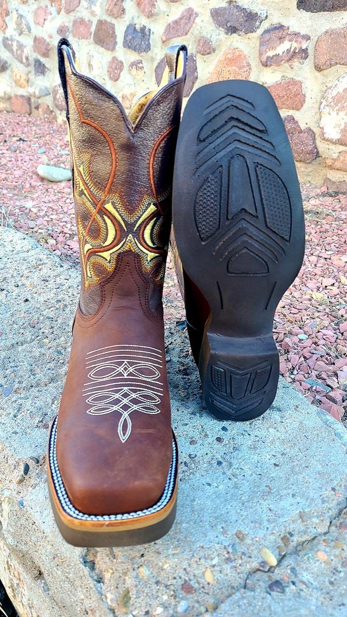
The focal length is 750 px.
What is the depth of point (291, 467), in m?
0.63
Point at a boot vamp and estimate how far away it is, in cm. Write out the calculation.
Pixel: (116, 412)
Opposite edges: (110, 513), (125, 298)
Apparent size = sqrt((125 - 110)**2 + (513 - 298)**2) = 216 px
Physical size ~ 16.6 cm
Distance from the camera = focal length * physical size / apparent size = 750 * 16.6 / 216 = 57.6 cm
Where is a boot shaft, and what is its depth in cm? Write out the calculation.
Pixel: (121, 178)
Opposite edges: (121, 294), (169, 48)
Apparent size = sqrt((169 - 121)**2 + (294 - 48)**2) = 251 px
Physical size ~ 20.6 cm
Distance from the camera = focal length * physical size / apparent size = 750 * 20.6 / 251 = 61.6 cm
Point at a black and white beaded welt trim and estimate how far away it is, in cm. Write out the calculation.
Pixel: (112, 516)
Opposite edges: (52, 479), (169, 499)
Apparent size = sqrt((169 - 52)**2 + (499 - 479)**2) = 119 px
Physical size ~ 8.6 cm
Distance from the camera = focal length * physical size / apparent size = 750 * 8.6 / 119 = 54.2 cm
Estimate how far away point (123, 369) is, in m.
0.61
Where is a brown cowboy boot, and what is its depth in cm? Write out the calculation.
Pixel: (118, 316)
Opposite edges: (111, 542), (166, 50)
Apparent size = sqrt((166 - 111)**2 + (542 - 50)**2) = 495 px
Physical size ~ 39.7 cm
Distance from the camera = focal length * physical size / apparent size = 750 * 39.7 / 495 = 60.2 cm
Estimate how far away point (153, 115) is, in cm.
59.4
